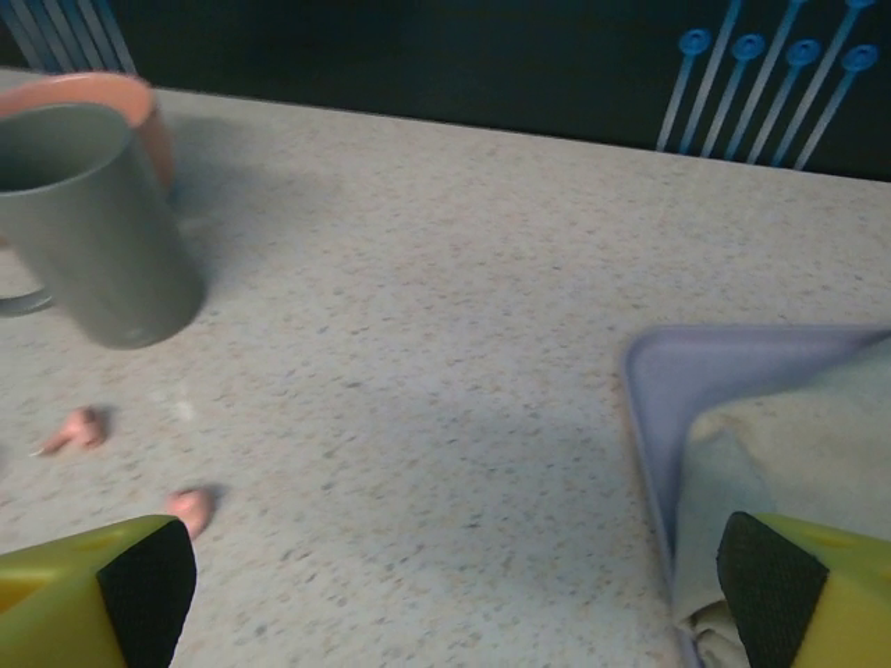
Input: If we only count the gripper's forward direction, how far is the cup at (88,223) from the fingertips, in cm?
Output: Approx. 18.5 cm.
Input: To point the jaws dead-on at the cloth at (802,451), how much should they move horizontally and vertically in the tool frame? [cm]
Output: The gripper should go 15.8 cm right and 8.0 cm down.
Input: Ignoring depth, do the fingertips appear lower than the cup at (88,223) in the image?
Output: Yes.
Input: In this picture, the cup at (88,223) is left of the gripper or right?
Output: Left, I think.
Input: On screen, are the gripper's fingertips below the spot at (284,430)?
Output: Yes.
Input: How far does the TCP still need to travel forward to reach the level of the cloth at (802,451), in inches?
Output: The cloth at (802,451): 5.0 in.
